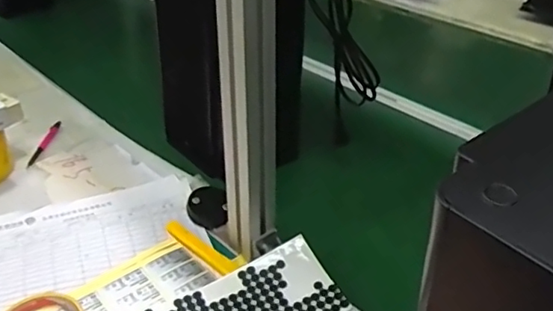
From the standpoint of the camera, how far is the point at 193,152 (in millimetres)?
861

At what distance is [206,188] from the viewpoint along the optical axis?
766mm

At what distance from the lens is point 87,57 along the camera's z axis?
1789mm

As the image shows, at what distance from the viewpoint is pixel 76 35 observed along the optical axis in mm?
1681

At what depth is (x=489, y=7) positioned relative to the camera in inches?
59.80

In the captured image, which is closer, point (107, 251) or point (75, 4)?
point (107, 251)

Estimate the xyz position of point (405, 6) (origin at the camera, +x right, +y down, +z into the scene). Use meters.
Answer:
(0.321, -0.372, 1.457)

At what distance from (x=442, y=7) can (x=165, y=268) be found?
3.626ft

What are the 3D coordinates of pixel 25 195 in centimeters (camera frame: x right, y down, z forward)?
(-34.5, 5.5, 80.1)

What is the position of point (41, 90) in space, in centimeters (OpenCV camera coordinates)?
(-43.0, -11.8, 106.9)

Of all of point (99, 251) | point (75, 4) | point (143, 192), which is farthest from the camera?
point (75, 4)

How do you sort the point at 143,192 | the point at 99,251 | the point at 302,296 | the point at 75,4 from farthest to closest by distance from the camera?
the point at 75,4, the point at 143,192, the point at 99,251, the point at 302,296

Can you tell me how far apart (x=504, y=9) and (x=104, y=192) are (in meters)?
1.19

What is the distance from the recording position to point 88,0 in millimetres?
1609

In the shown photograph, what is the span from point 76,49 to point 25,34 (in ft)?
0.53

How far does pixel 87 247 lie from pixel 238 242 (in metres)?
0.18

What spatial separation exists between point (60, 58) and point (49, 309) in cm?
129.5

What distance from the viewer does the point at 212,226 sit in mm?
737

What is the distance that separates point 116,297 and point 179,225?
122mm

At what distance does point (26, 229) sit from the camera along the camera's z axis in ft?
2.35

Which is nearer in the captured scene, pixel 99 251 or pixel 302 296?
pixel 302 296

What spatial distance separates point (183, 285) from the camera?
2.115ft

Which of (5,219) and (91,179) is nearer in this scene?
(5,219)
